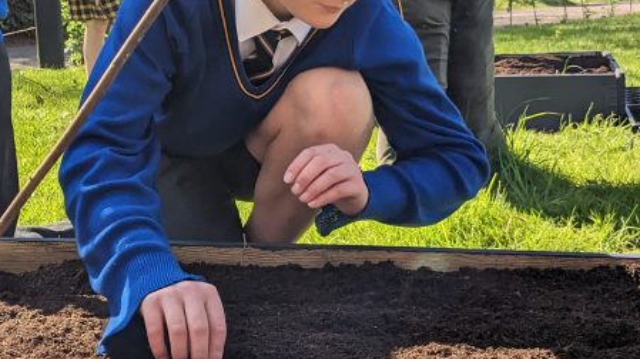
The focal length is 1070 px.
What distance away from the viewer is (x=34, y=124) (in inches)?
214

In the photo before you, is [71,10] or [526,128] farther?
[71,10]

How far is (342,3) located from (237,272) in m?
0.68

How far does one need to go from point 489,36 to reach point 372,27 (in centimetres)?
175

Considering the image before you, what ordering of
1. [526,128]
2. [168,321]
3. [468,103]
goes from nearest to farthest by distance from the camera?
1. [168,321]
2. [468,103]
3. [526,128]

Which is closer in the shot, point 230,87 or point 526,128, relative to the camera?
point 230,87

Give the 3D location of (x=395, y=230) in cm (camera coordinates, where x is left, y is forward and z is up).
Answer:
(-24, 345, -16)

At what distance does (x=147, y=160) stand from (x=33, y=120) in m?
3.46

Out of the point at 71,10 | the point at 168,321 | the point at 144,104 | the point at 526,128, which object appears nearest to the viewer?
the point at 168,321

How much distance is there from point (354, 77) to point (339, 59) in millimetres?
55

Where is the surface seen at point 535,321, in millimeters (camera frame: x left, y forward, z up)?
(-425, 2200, -280)

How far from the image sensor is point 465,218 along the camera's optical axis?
11.7 feet

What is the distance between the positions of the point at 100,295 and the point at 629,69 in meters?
6.45

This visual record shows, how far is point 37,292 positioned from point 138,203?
443mm

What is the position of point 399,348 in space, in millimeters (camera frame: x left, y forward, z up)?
(-148, 2071, -319)

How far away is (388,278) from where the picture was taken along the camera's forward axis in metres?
2.41

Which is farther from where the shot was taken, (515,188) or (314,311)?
(515,188)

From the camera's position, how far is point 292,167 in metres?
2.16

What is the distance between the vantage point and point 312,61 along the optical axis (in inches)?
96.7

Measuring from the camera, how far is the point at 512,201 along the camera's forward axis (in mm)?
3815

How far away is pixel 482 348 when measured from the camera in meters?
2.08

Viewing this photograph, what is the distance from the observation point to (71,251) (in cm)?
253

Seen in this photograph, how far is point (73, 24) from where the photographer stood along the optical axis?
10.8 m
